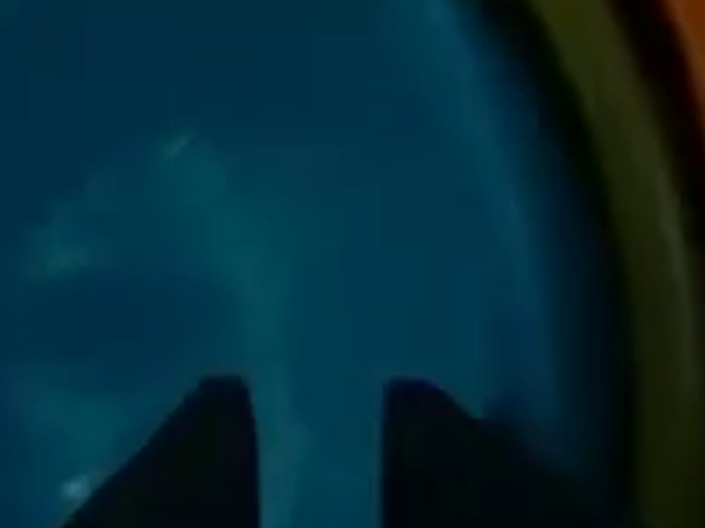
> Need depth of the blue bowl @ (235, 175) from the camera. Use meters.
about 0.159 m
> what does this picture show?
A dim, blurry close-up of a smooth blue surface with a curved edge, an olive-green curved band beside it, and two dark gripper fingers in front.
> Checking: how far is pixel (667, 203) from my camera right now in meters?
about 0.111 m
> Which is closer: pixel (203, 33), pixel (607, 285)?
pixel (607, 285)
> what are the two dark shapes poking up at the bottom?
gripper fingers
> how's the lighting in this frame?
very dark
